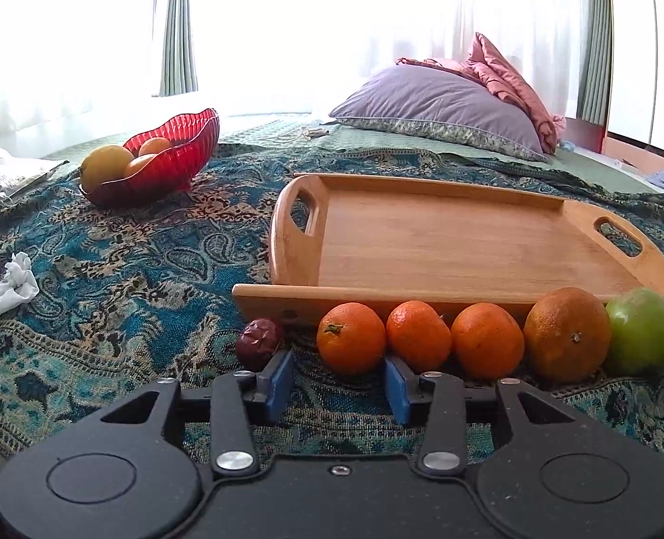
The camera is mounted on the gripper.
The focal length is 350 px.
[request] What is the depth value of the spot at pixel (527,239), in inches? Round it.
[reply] Close to 12 in.
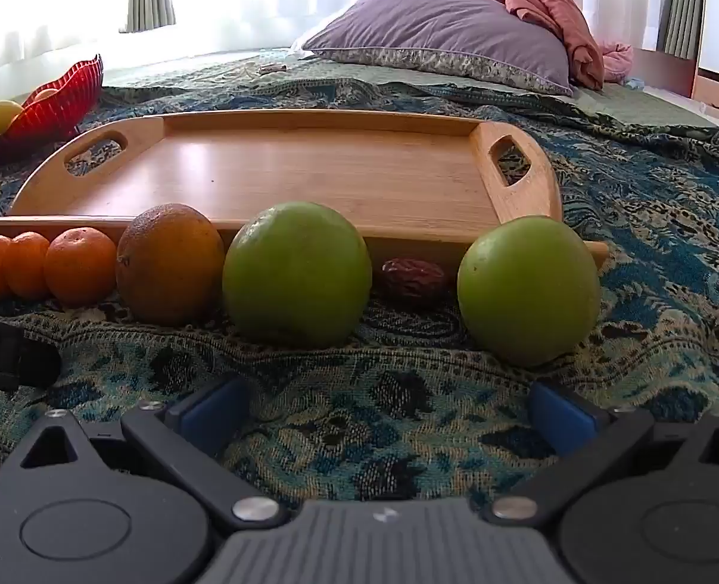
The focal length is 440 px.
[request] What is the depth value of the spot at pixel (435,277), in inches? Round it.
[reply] Close to 7 in.
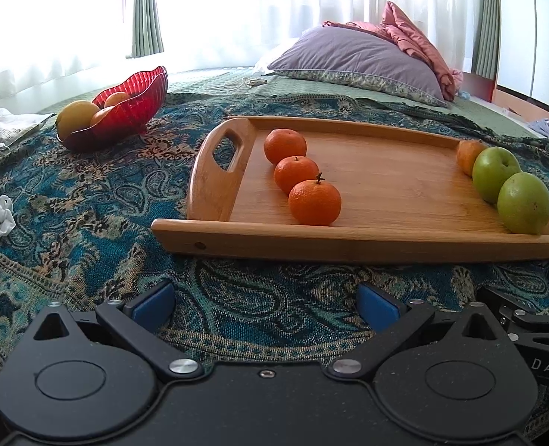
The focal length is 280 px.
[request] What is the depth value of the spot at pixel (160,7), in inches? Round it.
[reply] Close to 48 in.
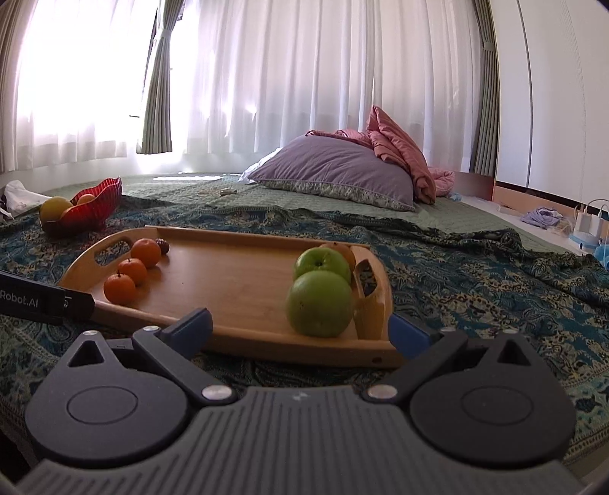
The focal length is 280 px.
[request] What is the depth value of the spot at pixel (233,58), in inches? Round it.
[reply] Close to 60 in.
